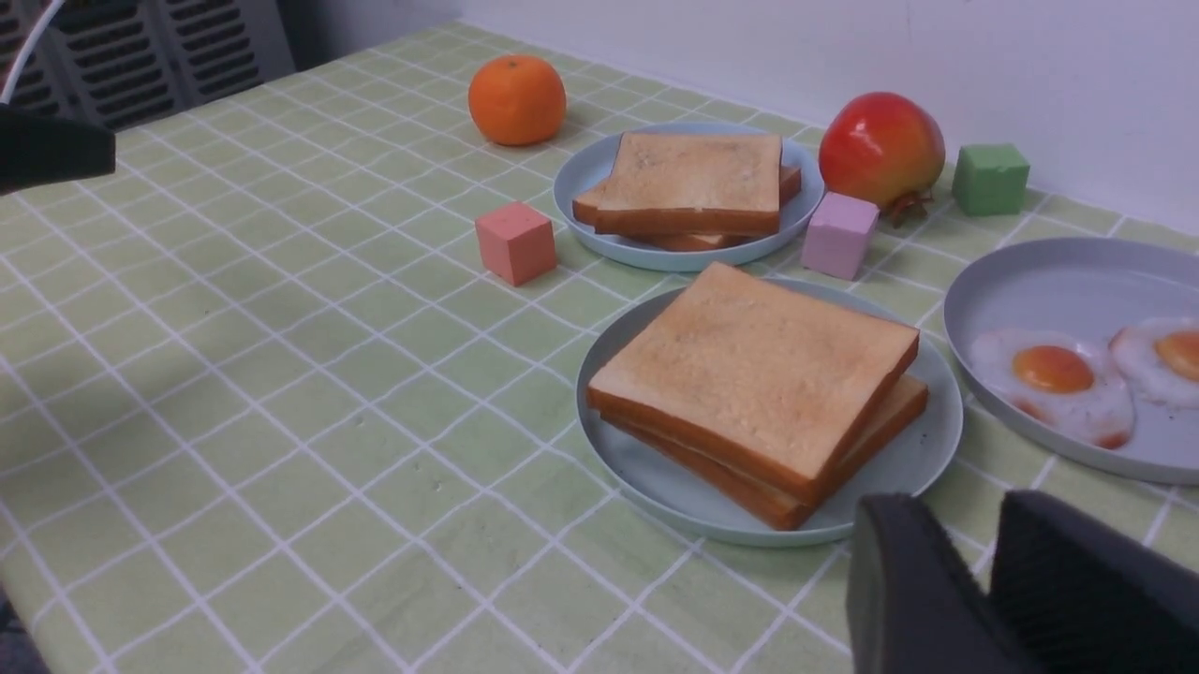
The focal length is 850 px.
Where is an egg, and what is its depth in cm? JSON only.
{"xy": [1046, 371], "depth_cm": 42.8}
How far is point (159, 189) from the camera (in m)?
0.661
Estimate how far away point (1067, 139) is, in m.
0.561
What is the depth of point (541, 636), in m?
0.341
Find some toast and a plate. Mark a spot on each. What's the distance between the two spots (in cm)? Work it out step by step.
Toast: pixel (760, 371), depth ≈ 39.1 cm
Plate: pixel (584, 169), depth ≈ 63.1 cm
Offset in the image plane ≈ 17.0 cm
Depth offset = 63.1 − 39.1 = 24.0 cm
Total distance = √(offset in the image plane² + depth offset²) = √(17.0² + 24.0²) = 29.4 cm
